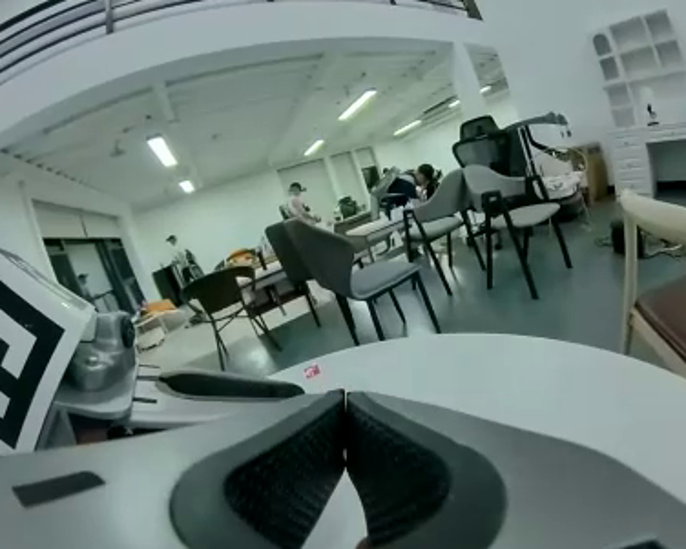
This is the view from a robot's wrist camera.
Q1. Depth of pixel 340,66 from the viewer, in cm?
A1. 316.8

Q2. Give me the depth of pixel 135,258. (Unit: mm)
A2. 4483

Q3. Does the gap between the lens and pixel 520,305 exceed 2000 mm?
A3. no

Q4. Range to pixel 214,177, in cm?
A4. 467.4

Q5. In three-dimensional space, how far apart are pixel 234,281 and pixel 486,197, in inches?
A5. 64.0

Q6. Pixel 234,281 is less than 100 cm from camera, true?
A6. no

